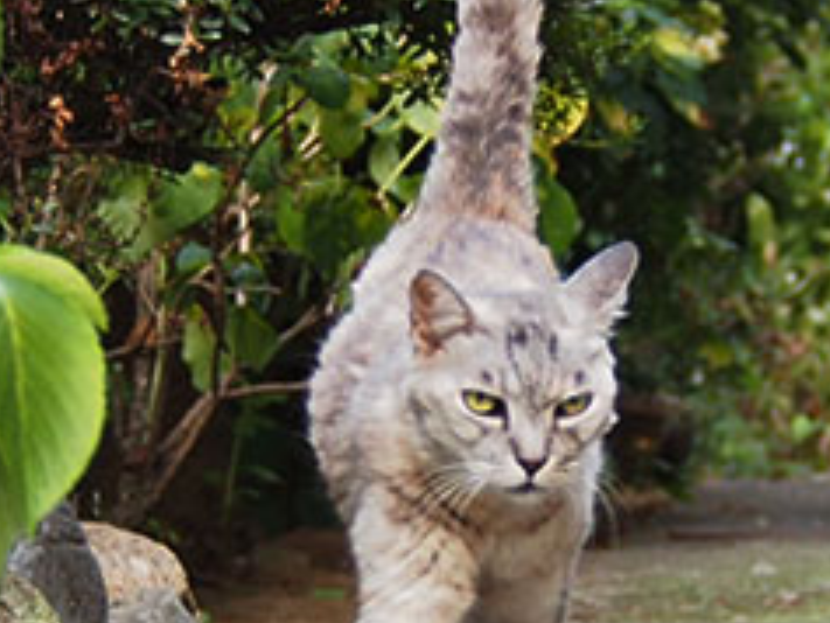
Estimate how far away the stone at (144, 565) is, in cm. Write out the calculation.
Opposite edges: (83, 523), (194, 608)
Physical span ~ 23.2 cm
Apparent span = sqrt((194 - 83)**2 + (608 - 523)**2) = 140 px
Focal length ~ 2500 px
Distance from the camera = focal length * physical span / apparent span = 2500 * 23.2 / 140 = 414.3 cm
